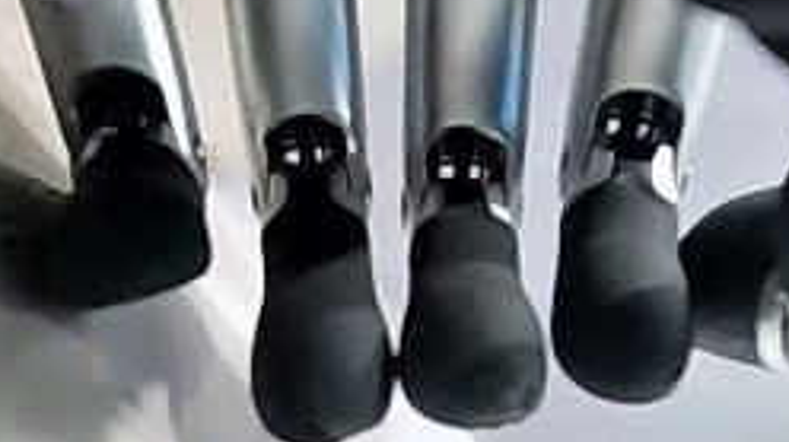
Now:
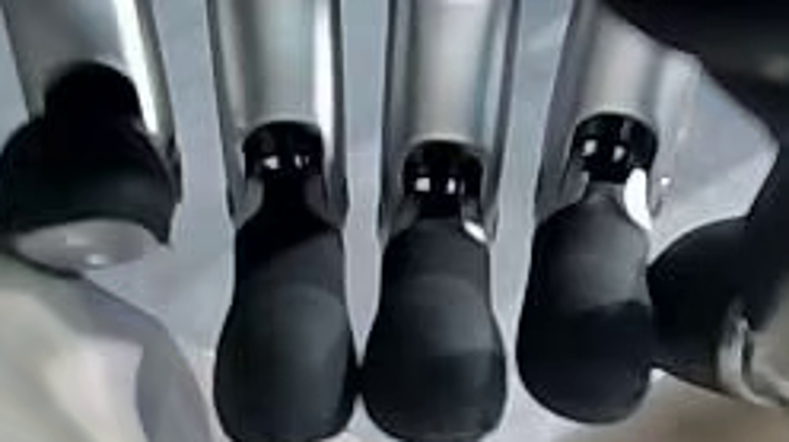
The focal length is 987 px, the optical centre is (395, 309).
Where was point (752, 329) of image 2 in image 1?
on the gripper
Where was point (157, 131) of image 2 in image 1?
on the gripper
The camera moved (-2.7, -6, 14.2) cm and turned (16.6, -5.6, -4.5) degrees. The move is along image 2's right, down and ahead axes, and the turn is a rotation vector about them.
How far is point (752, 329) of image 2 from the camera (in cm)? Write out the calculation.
In image 1: it moves with the camera, so can't triangulate
Estimated depth ≈ 10.8 cm
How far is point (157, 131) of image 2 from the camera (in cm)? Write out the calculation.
In image 1: it moves with the camera, so can't triangulate
Estimated depth ≈ 13.6 cm
